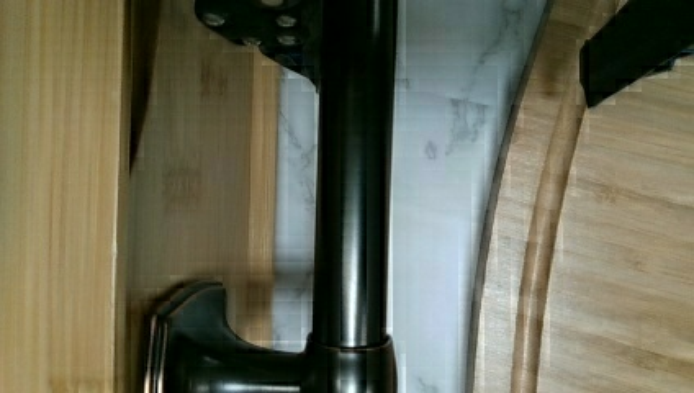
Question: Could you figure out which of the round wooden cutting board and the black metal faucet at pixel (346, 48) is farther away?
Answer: the round wooden cutting board

